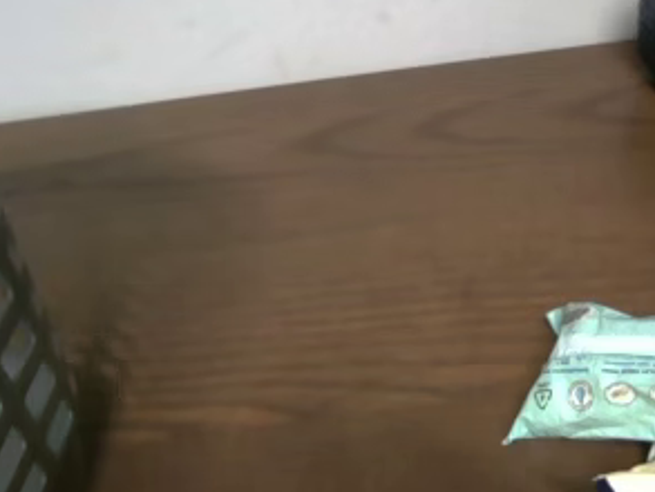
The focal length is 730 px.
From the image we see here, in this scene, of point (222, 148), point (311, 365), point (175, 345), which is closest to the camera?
point (311, 365)

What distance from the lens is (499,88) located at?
1.832ft

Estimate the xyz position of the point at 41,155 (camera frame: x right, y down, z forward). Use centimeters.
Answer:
(-21.6, -6.8, 59.4)

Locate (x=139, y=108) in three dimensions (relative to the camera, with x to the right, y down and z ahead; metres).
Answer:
(-0.150, -0.111, 0.629)

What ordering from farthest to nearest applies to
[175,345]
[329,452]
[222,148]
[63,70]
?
1. [63,70]
2. [222,148]
3. [175,345]
4. [329,452]

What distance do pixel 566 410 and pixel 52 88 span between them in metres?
0.506

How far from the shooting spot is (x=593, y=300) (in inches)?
14.65

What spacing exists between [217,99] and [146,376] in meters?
0.295

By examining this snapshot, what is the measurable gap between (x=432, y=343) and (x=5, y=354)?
19.6cm

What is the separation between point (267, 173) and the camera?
1.711ft

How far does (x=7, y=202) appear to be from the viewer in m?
0.548

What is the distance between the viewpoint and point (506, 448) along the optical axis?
12.32 inches

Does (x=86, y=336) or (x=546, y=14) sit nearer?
(x=86, y=336)

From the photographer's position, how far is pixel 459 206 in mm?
455

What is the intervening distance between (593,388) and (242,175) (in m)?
0.310

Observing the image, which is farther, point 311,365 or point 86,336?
point 86,336

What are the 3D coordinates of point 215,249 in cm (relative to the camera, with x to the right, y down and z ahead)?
(-6.7, 0.3, 46.3)

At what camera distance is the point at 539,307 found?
1.231 feet

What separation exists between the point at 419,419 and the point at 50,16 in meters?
0.442

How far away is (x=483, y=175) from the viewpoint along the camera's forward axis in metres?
0.476

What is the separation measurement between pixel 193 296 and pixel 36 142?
25.8cm

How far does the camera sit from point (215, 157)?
1.802ft
